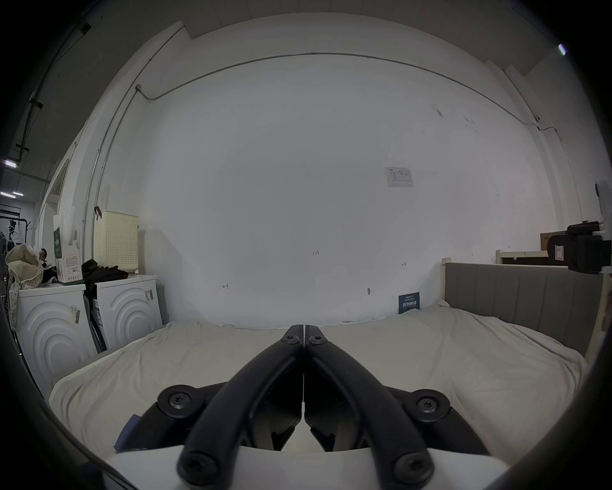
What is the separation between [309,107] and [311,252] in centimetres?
119.8

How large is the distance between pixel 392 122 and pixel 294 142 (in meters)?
0.868

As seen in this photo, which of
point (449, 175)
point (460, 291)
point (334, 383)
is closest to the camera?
point (334, 383)

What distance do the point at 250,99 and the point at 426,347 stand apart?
2.150 metres

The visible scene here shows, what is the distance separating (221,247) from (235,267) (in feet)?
0.604

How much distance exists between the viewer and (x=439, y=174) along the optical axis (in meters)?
1.173

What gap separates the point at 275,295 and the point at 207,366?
25.78 inches

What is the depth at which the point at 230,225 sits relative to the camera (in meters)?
1.206

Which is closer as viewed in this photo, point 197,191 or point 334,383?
point 334,383

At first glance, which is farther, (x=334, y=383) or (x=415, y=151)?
(x=415, y=151)

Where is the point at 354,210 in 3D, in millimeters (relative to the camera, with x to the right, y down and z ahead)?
(328, -238, 1185)

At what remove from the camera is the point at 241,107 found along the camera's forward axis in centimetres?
125.2

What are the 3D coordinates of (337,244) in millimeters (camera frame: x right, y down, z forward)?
(205, -9, 1177)

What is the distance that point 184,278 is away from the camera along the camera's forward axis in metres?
1.204

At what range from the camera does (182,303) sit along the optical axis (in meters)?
1.194

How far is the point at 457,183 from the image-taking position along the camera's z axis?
45.71 inches

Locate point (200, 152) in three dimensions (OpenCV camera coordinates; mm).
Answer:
(-905, -802, 1246)

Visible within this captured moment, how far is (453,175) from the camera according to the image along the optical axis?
3.825 ft

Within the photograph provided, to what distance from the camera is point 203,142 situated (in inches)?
49.19

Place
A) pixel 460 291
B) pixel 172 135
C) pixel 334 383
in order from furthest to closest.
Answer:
1. pixel 172 135
2. pixel 460 291
3. pixel 334 383

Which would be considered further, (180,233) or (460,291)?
(180,233)

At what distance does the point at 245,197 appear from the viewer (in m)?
1.212

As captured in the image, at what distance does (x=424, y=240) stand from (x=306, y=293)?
0.935m
